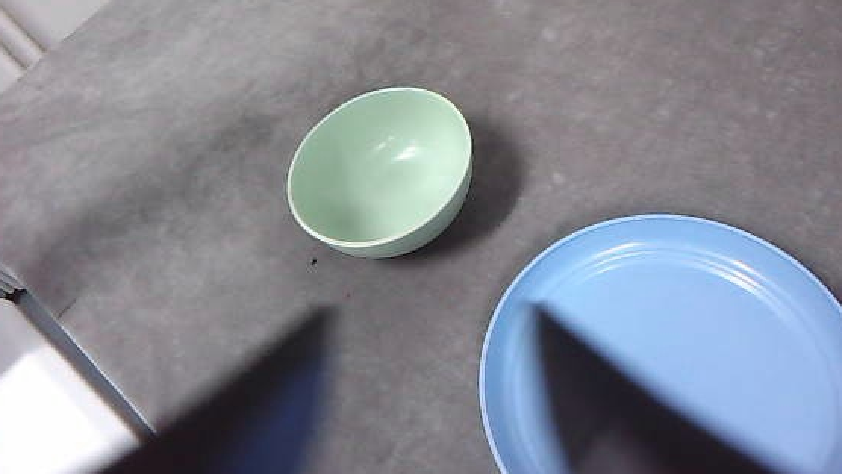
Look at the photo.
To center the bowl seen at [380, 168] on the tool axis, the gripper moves 3.5 cm left and 12.0 cm down.
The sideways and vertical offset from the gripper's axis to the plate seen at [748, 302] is 18.6 cm right and 14.8 cm down.
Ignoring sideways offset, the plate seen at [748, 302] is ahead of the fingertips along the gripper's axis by 23.7 cm.
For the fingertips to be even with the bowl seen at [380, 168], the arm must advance 37.5 cm.
